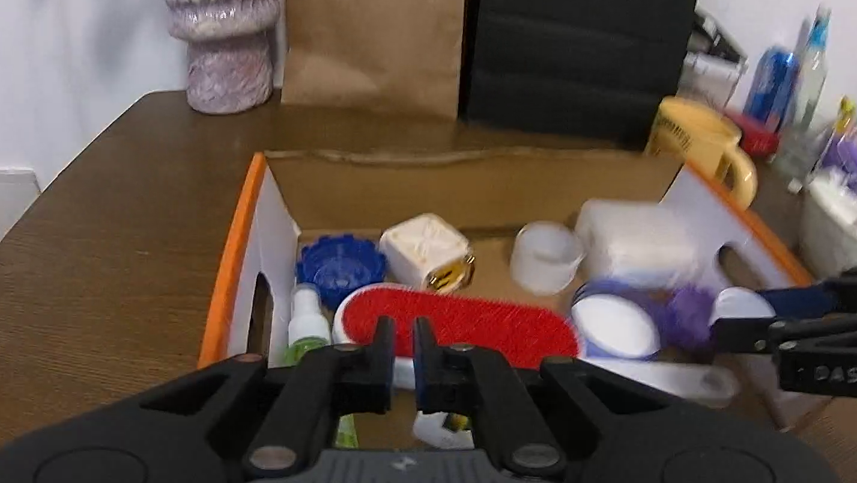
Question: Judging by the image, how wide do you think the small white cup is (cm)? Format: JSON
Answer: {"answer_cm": 4.6}

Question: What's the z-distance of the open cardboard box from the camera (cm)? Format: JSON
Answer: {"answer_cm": 20.0}

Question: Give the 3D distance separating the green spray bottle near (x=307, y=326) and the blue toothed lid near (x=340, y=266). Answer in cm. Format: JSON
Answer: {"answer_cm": 5.1}

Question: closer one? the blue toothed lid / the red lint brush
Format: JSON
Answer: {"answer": "red lint brush"}

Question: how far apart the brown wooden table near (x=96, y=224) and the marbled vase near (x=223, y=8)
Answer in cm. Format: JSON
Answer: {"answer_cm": 24.6}

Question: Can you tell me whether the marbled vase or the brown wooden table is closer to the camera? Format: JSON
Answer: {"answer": "brown wooden table"}

